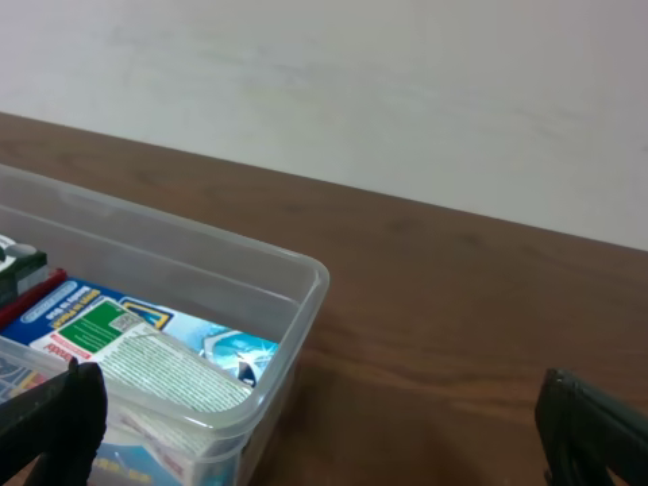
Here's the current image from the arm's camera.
Compare the surface at (x=19, y=389) with the surface at (x=100, y=122): which one is closer to the camera?
surface at (x=19, y=389)
i need the depth for the surface at (x=174, y=92)
(Unit: m) Digits only.
0.606
What's the camera depth reading for the surface at (x=587, y=184)? (Unit: m) Digits only.
0.557
Could you work out the distance between the surface at (x=587, y=184) and the surface at (x=504, y=354)? (Unit: m) Digits only.
0.315
Please compare the surface at (x=504, y=354) and the surface at (x=465, y=411) and say which is nearer to the camera.
surface at (x=465, y=411)
